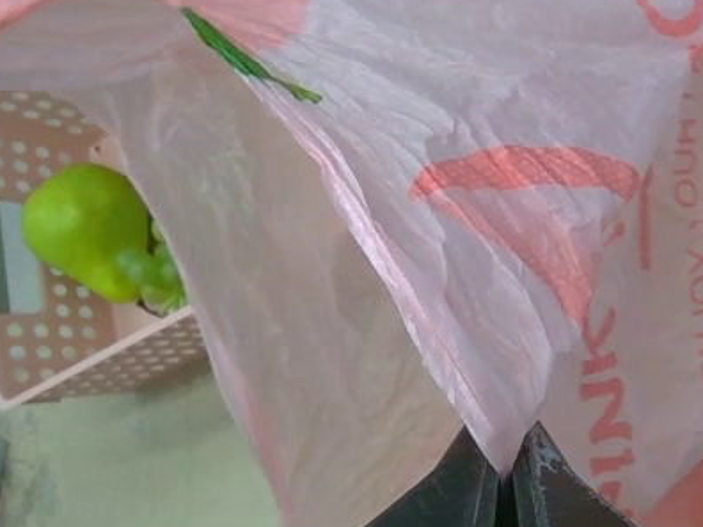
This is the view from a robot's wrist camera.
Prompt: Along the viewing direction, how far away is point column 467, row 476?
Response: 10.1 cm

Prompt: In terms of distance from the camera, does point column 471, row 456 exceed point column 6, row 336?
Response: nope

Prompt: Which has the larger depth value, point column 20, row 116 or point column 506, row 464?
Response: point column 20, row 116

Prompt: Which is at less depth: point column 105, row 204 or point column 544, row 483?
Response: point column 544, row 483

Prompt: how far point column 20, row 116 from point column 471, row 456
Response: 53.0 cm

